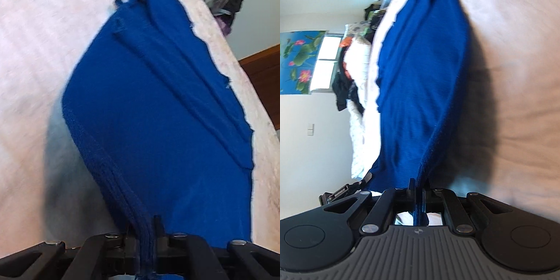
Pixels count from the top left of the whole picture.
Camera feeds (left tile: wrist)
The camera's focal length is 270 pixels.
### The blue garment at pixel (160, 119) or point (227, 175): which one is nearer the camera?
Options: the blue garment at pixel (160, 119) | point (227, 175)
the blue garment at pixel (160, 119)

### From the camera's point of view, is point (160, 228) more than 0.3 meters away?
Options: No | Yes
No

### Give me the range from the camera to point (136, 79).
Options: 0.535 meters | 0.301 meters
0.301 meters

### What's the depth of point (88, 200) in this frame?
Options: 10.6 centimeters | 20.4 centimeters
20.4 centimeters

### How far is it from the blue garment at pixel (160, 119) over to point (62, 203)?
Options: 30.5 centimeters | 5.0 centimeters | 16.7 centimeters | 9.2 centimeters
16.7 centimeters

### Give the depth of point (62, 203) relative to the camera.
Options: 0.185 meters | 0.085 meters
0.185 meters

